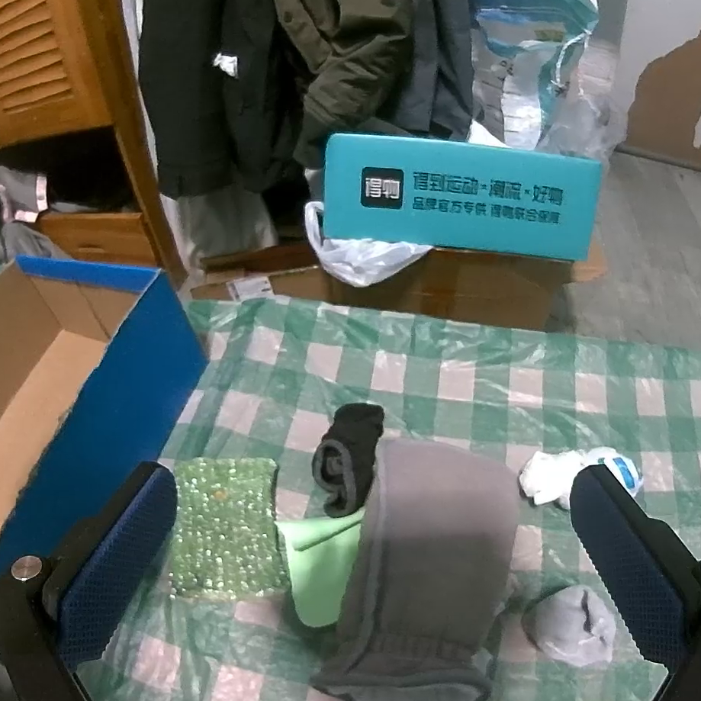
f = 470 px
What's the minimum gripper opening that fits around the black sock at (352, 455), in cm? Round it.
4 cm.
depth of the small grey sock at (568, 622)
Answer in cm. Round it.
23 cm.
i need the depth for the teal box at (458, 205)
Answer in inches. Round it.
22 in.
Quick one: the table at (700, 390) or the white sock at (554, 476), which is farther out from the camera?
The table.
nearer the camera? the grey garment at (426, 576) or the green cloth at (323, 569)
The grey garment.
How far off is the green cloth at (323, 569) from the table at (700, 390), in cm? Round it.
36 cm.
